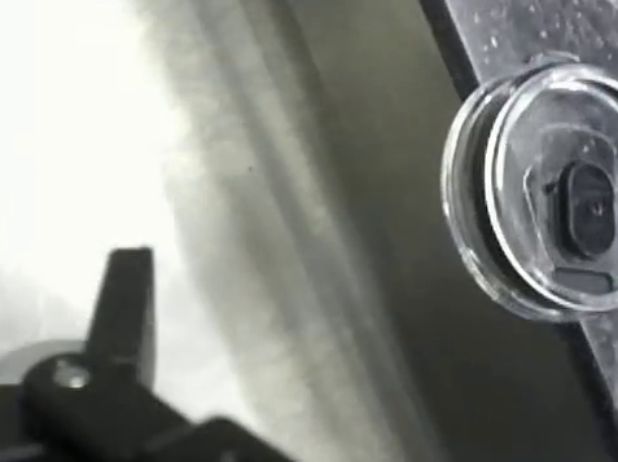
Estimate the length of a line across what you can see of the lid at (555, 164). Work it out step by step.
True span ≈ 8.1 cm
Edges: (525, 74), (604, 311)
Span in pixels = √((604 − 525)² + (311 − 74)²) = 250 px
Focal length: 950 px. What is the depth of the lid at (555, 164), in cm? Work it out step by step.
Depth = focal length × true span ÷ span in pixels = 950 × 8.1 ÷ 250 = 30.8 cm
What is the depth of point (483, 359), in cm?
38.2
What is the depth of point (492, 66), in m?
0.326
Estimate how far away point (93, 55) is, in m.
0.408
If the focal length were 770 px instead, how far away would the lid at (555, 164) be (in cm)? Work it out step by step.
Depth = focal length × true span ÷ span in pixels = 770 × 8.1 ÷ 250 = 24.9 cm
